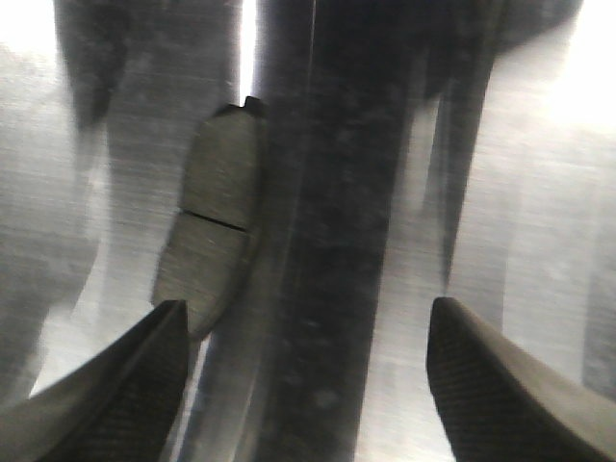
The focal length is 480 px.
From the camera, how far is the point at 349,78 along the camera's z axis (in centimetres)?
21.1

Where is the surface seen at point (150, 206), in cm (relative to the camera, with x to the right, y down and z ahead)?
(-7.6, -0.4, 23.0)

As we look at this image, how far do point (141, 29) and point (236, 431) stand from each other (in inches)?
7.71

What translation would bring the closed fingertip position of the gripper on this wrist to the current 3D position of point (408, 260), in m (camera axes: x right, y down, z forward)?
(0.044, -0.010, 0.091)

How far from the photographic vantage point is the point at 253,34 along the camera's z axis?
8.56 inches

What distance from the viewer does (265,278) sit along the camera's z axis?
8.70 inches

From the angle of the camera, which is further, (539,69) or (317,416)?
(317,416)

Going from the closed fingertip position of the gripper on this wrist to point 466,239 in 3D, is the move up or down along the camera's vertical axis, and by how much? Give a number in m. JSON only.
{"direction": "up", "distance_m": 0.020}

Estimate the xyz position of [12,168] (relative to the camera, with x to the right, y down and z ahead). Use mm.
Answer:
(-148, -23, 239)

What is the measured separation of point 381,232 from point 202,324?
9.1cm

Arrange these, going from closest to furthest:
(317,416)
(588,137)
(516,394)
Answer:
(516,394), (588,137), (317,416)

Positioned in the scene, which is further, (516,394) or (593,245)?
(593,245)

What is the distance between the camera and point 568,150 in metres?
0.198

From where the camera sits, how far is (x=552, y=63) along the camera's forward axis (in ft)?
0.649

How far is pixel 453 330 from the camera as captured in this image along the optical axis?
101 mm

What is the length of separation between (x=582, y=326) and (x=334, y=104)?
0.462 feet

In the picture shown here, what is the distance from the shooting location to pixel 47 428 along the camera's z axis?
0.218 feet

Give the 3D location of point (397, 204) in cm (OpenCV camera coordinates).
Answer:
(3.9, -0.5, 21.1)

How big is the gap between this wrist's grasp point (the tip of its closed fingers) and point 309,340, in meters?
0.104

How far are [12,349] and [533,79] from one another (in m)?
0.277

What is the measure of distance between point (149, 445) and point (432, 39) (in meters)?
0.184

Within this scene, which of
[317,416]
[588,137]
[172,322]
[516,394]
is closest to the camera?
[516,394]

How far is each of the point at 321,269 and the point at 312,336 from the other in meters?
0.032

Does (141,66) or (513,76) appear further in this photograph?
(141,66)

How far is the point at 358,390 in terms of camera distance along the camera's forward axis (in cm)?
21.8

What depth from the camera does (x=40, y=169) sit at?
237 millimetres

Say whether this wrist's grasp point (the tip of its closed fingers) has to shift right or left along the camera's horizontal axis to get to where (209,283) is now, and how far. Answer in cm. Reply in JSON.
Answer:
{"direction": "left", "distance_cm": 4.5}
